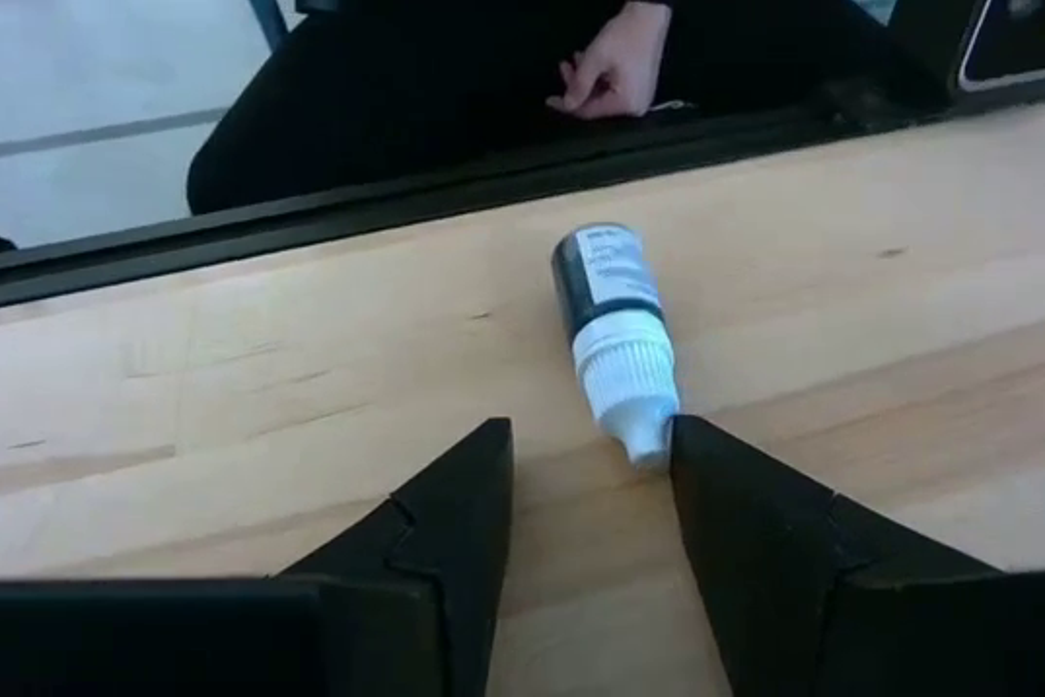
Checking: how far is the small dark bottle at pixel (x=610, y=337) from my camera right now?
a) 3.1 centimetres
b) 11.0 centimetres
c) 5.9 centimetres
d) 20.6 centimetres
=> b) 11.0 centimetres
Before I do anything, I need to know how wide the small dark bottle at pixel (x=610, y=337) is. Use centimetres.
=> 1.8 centimetres
